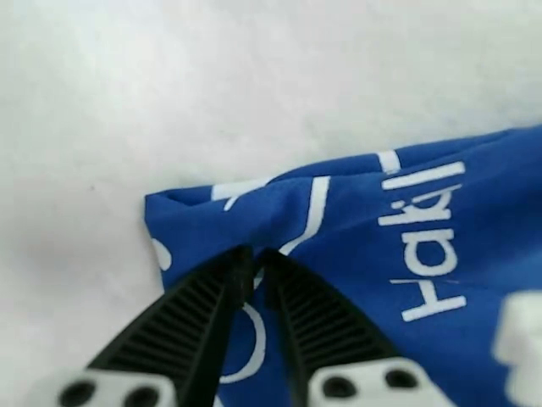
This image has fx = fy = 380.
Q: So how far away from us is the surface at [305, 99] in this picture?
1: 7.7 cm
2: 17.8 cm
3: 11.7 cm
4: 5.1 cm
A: 3: 11.7 cm
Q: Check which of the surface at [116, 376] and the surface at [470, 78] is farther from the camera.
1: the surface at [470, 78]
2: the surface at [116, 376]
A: 1: the surface at [470, 78]
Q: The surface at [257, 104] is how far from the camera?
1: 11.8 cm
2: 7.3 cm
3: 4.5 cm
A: 1: 11.8 cm
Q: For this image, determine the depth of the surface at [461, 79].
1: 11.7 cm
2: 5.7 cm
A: 1: 11.7 cm
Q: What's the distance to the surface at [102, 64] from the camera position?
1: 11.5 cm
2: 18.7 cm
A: 1: 11.5 cm
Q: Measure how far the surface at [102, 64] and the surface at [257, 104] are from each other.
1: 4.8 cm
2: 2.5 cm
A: 1: 4.8 cm
